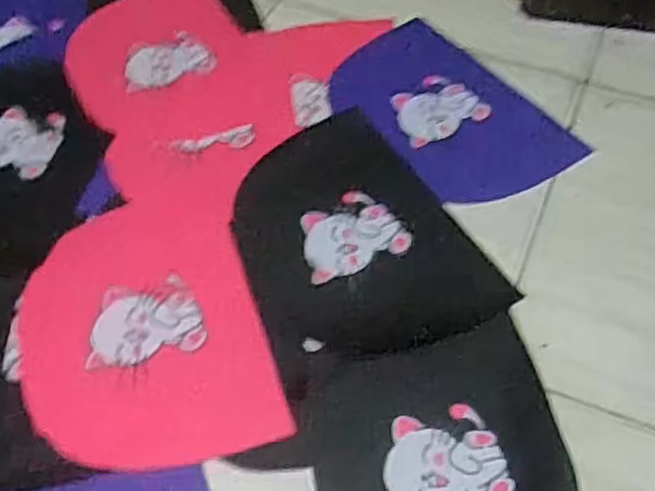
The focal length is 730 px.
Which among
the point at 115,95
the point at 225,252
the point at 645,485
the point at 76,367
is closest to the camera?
the point at 645,485

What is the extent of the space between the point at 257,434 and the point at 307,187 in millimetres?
266

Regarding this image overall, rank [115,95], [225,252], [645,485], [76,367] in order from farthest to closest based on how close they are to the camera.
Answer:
1. [115,95]
2. [225,252]
3. [76,367]
4. [645,485]

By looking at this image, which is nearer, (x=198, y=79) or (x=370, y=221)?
(x=370, y=221)

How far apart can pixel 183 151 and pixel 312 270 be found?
0.211 meters

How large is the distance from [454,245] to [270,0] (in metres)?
0.433

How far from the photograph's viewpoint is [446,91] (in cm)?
83.4

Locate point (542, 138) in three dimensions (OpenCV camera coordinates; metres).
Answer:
(0.237, -0.118, 0.792)

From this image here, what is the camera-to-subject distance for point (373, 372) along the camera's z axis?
2.101 feet

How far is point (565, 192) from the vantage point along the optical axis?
0.749m

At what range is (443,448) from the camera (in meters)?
0.598

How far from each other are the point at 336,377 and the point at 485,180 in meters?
0.276

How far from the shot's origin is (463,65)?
0.864 metres

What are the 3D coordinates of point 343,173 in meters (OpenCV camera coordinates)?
(0.017, -0.077, 0.774)

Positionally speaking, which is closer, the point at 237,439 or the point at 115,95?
the point at 237,439

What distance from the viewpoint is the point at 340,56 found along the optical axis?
0.883 m

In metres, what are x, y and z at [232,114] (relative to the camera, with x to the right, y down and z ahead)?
(-0.106, -0.147, 0.830)

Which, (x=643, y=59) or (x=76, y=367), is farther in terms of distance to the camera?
(x=643, y=59)

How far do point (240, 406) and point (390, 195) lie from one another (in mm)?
266

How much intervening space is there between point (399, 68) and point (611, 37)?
274 millimetres

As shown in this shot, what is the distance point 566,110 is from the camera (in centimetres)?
82.8

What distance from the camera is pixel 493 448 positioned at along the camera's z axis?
0.588m

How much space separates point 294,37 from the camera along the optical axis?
909mm
